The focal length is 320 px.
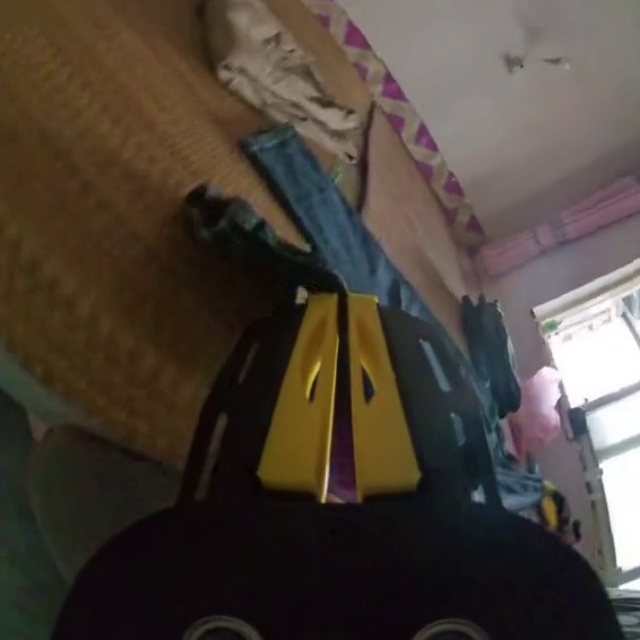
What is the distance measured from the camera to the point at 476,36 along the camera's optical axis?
1.30 metres

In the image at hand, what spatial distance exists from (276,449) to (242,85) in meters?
0.51

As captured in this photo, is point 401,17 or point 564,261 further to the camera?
point 564,261

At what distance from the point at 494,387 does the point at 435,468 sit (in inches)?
46.36

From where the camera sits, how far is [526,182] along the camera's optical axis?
194.5cm

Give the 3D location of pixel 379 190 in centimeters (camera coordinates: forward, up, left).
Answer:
(87.3, 37.5, -16.9)

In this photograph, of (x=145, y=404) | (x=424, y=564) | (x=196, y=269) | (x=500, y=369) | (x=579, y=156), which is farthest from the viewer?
(x=579, y=156)

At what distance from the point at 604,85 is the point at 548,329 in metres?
1.82

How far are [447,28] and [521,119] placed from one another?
797mm

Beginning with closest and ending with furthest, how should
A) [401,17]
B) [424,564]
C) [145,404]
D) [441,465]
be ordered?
[424,564] < [441,465] < [145,404] < [401,17]

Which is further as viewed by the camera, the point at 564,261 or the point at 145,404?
the point at 564,261

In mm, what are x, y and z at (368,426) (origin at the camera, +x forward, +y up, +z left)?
(76, -26, -11)

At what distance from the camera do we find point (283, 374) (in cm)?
8.9

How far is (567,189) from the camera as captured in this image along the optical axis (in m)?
1.91

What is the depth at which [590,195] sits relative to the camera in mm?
1758

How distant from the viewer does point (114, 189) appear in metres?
0.22

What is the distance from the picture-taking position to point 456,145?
185.7 centimetres

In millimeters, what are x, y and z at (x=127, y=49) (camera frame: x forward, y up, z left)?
(256, 309, 240)

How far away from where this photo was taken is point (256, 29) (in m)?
0.45

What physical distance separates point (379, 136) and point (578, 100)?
1658mm

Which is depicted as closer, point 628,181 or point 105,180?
point 105,180

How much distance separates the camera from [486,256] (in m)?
2.15

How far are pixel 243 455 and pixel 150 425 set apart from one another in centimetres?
17.7
